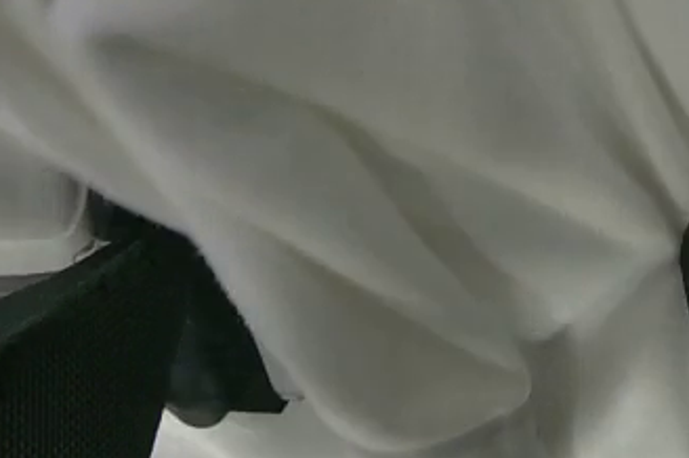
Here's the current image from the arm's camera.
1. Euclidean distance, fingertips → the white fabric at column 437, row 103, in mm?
It measures 39 mm.
